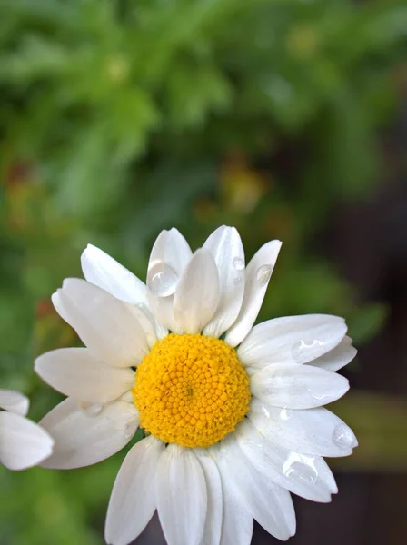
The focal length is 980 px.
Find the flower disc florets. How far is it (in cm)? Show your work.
Position in the image: (191, 391)
Opposite edges: (134, 399), (248, 381)
Size in pixels = sqrt((248 - 134)**2 + (399 - 381)**2) = 115 px
Physical size ~ 1.0 cm
Distance = focal length * physical size / size in pixels = 980 * 1.0 / 115 = 8.5 cm
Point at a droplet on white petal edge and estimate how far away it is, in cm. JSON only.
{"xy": [162, 279], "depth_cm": 8.9}
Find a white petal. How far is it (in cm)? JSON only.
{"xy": [227, 277], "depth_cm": 8.9}
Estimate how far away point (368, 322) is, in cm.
10.0
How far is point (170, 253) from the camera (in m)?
0.089
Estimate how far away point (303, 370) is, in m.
0.087
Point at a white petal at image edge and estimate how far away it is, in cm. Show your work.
Position in the image: (303, 430)
Opposite edges: (247, 413), (357, 443)
Size in pixels = sqrt((357 - 247)**2 + (443 - 413)**2) = 114 px
Physical size ~ 1.0 cm
Distance = focal length * physical size / size in pixels = 980 * 1.0 / 114 = 8.6 cm
